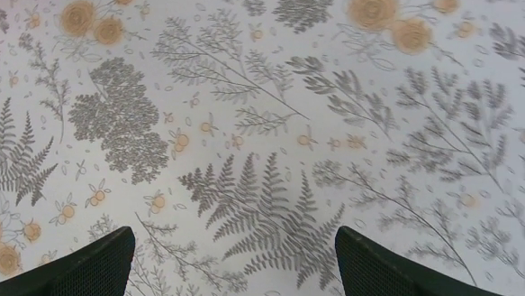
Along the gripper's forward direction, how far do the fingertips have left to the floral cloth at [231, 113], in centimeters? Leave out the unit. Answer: 17.5
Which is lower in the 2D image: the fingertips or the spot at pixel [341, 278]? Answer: the spot at pixel [341, 278]
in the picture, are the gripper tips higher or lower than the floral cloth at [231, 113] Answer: lower
